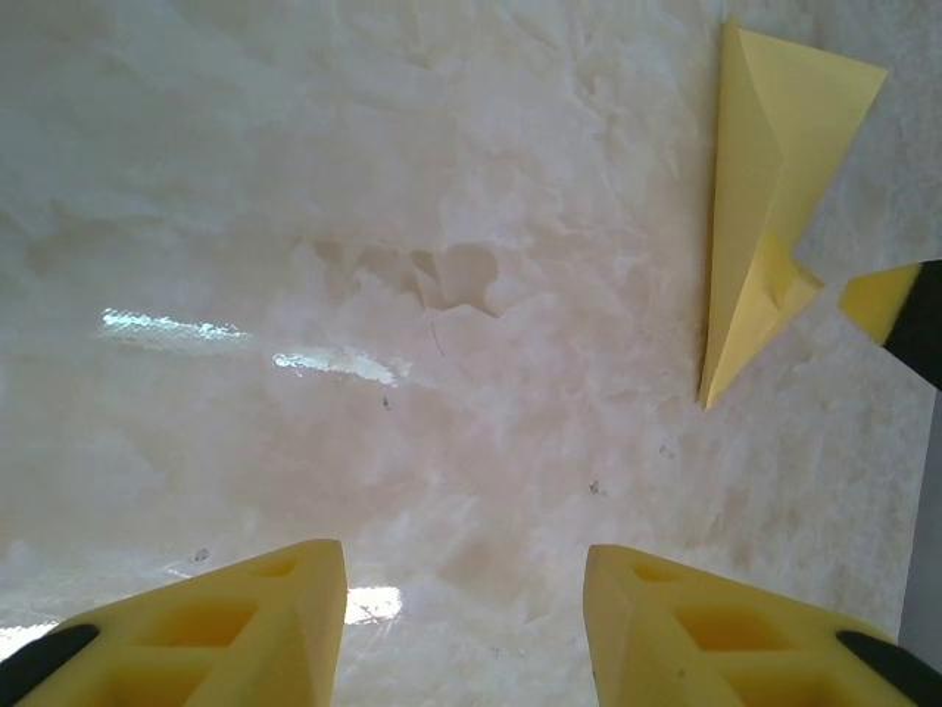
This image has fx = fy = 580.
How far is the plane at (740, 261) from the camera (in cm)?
30.7
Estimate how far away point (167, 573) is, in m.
0.170
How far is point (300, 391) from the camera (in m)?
0.189
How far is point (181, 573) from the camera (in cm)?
17.2
